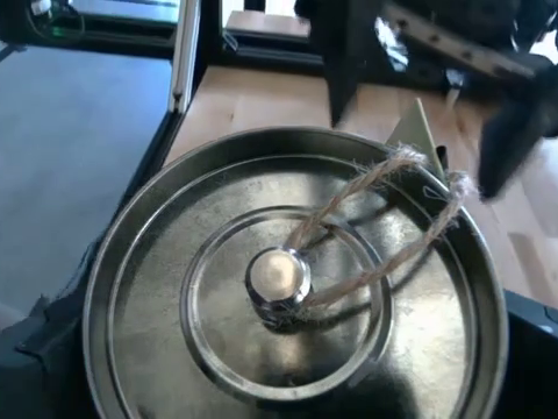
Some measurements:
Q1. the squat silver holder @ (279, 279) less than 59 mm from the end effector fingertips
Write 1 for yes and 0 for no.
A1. 1

